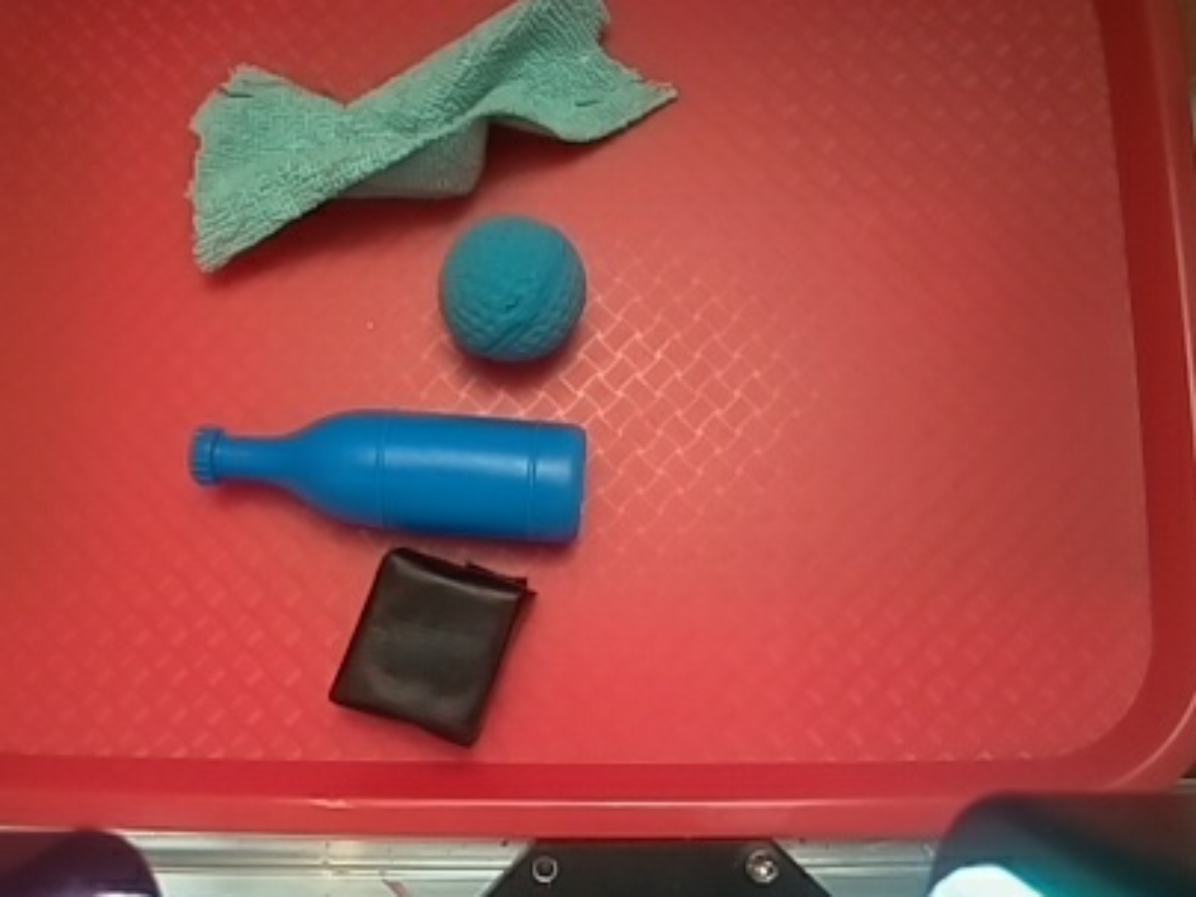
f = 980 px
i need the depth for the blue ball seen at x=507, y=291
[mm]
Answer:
Roughly 259 millimetres.
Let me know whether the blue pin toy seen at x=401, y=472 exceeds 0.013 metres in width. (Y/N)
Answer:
Y
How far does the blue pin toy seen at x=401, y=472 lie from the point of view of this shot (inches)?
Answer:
10.5 inches, roughly.
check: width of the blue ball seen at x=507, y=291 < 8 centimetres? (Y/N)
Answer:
Y
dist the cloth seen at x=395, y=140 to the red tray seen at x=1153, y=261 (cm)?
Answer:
I get 22.9 centimetres.
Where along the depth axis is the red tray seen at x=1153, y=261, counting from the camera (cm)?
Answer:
Approximately 28.4 centimetres.
